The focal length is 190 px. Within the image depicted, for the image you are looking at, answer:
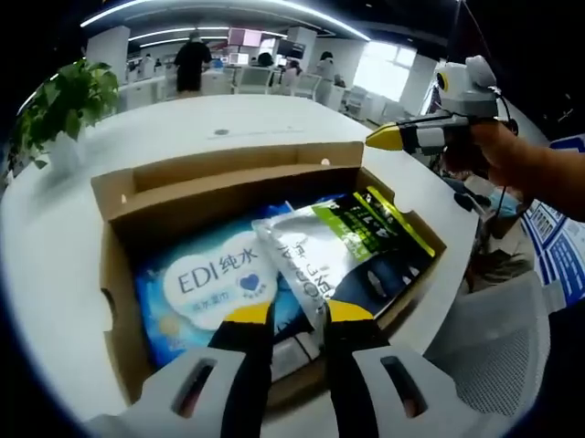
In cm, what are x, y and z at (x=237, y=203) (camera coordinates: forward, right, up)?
(17.3, -5.8, 1.4)

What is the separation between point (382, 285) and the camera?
0.142 metres

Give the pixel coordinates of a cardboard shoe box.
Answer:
(119,274)

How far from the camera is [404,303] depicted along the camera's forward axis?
0.119 metres

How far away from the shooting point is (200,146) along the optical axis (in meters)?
0.371

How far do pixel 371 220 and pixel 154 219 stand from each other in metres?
0.206

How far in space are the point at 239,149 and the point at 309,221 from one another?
0.642ft

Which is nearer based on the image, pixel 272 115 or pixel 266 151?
pixel 266 151

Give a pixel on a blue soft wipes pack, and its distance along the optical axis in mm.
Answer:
[205, 284], 137 mm

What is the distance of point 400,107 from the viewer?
141.49 inches

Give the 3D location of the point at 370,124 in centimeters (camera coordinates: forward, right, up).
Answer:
(415.7, 176.0, 230.7)

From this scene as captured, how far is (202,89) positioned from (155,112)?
7.373ft

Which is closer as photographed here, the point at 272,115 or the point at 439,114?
the point at 439,114

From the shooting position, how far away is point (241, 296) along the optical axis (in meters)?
0.137

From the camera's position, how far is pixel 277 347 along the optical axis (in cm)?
12.4

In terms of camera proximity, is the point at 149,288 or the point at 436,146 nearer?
the point at 149,288

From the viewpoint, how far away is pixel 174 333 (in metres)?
0.106

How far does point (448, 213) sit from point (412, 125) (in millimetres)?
383

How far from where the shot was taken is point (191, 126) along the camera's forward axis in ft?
1.473
